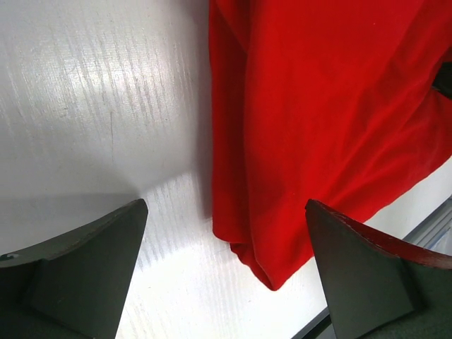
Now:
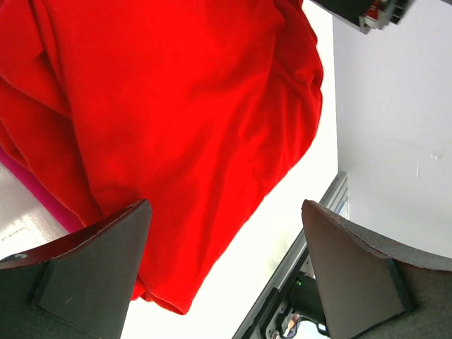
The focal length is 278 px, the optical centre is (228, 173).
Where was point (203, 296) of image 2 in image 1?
hidden
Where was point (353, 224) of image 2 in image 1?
on the gripper
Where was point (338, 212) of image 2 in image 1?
[438, 238]
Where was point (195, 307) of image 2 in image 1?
hidden
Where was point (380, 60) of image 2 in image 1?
out of view
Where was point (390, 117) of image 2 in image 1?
out of view
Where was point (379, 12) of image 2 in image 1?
out of view
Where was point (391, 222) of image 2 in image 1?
out of view
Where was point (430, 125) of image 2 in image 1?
out of view
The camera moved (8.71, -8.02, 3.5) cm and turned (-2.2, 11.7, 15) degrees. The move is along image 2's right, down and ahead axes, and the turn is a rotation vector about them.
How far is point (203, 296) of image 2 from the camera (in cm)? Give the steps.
In image 1: hidden, so can't triangulate
Depth ≈ 28.6 cm
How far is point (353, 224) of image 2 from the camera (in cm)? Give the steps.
In image 1: it moves with the camera, so can't triangulate
Depth ≈ 10.6 cm
